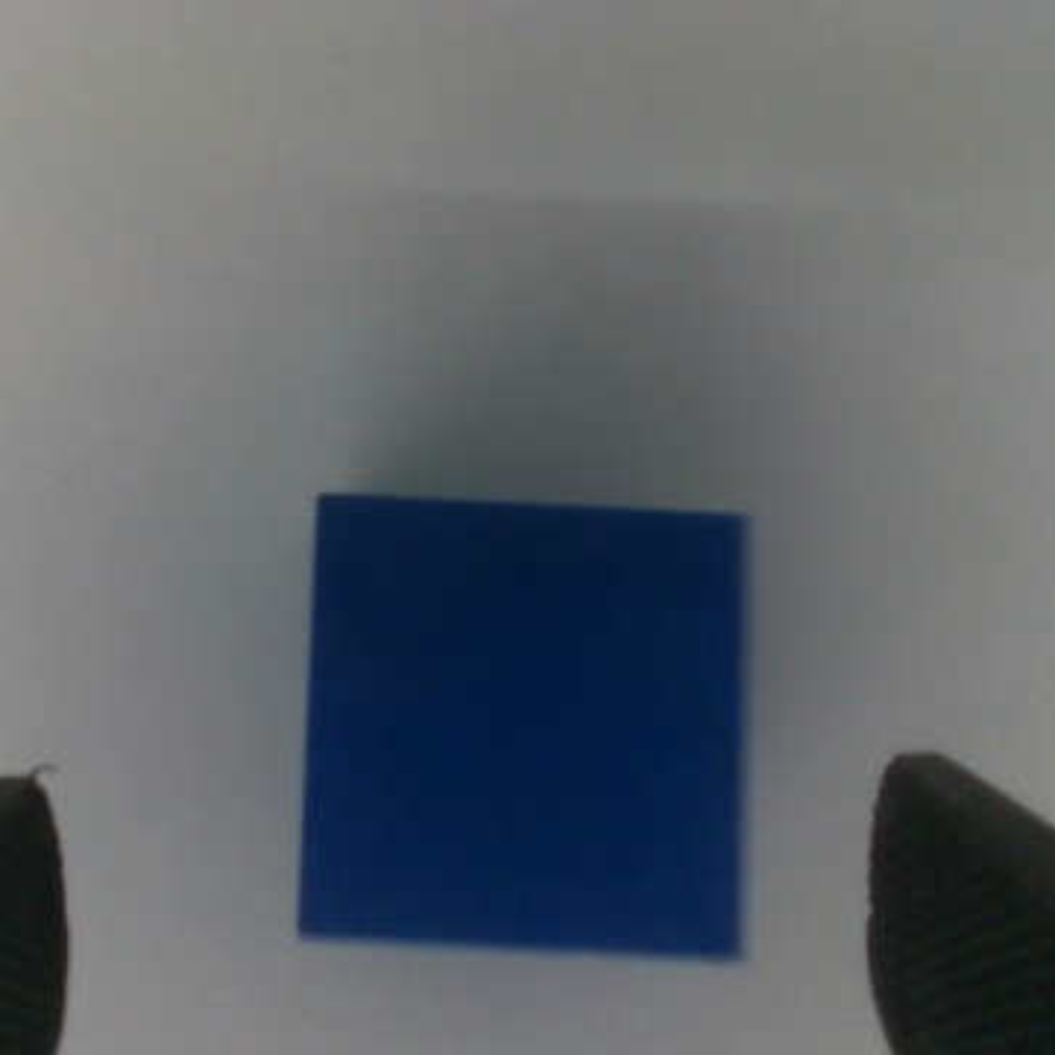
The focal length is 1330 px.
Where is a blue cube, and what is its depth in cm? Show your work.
Location: (526, 654)
Opposite edges: (308, 716), (741, 736)
Span in pixels = sqrt((741 - 308)^2 + (736 - 716)^2) = 433 px
Real span ≈ 5.3 cm
Depth = focal length * real span / span in pixels = 1330 * 5.3 / 433 = 16.3 cm
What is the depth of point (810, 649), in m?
0.20
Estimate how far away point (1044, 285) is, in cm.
20.3
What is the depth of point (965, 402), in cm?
20.1
